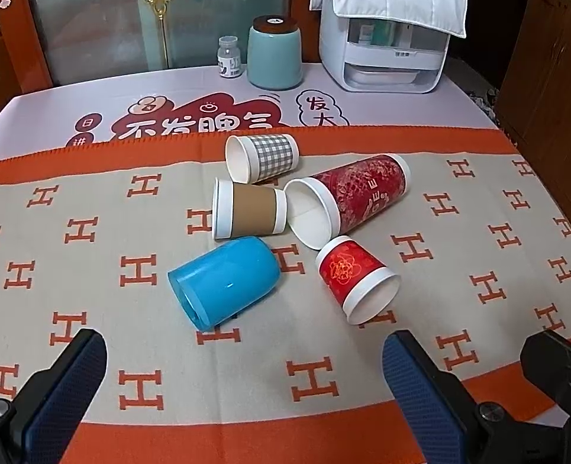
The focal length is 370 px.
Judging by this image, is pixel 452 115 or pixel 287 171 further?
pixel 452 115

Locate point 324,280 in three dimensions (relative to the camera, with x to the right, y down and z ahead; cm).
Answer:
(4.5, 5.6, 41.5)

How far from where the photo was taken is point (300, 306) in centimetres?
42.0

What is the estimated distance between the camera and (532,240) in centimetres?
51.2

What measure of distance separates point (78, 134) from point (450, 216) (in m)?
0.69

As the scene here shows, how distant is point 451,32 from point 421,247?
1.595 ft

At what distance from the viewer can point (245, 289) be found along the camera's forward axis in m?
0.38

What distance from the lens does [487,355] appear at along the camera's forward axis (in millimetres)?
386

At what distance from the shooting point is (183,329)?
1.269 feet

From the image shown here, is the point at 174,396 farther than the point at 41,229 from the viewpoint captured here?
No

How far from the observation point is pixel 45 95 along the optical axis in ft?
2.38

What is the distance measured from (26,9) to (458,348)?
3.518 feet

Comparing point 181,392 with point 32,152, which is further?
point 32,152

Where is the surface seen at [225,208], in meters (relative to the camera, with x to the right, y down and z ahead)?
(-0.071, -0.028, 0.424)

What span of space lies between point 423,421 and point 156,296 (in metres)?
0.38

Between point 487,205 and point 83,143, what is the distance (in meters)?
0.74

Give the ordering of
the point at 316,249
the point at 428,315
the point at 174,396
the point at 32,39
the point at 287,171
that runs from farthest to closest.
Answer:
the point at 32,39 → the point at 287,171 → the point at 316,249 → the point at 428,315 → the point at 174,396

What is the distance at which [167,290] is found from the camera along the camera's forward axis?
1.369 ft

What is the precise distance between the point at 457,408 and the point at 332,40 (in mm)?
762

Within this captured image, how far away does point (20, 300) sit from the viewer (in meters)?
0.38

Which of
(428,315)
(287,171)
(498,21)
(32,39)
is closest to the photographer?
(428,315)

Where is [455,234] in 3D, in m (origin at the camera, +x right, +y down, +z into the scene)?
(0.258, 0.003, 0.508)

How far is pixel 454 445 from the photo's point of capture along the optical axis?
7.0 centimetres
